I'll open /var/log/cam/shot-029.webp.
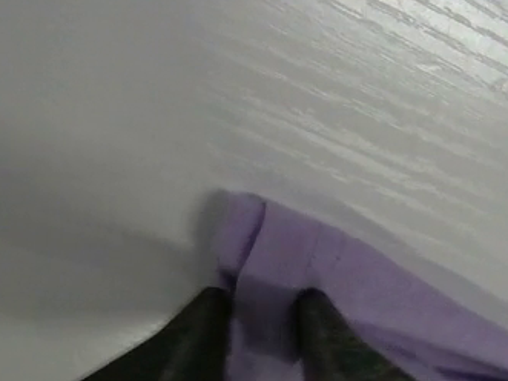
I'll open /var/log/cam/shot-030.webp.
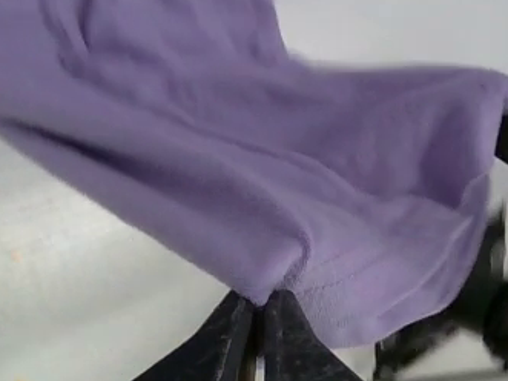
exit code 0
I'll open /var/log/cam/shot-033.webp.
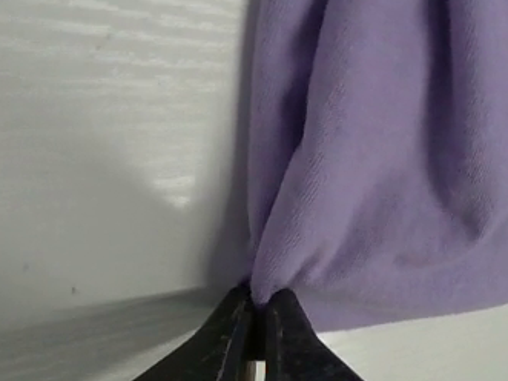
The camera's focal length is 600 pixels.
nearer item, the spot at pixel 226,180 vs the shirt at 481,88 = spot at pixel 226,180
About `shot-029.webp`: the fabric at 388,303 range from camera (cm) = 15.5
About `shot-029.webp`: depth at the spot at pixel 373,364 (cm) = 8.9
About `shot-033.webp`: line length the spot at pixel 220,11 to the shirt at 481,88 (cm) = 7.6
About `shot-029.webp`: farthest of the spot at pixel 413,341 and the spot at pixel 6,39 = spot at pixel 413,341
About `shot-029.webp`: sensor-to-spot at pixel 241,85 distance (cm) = 13.6
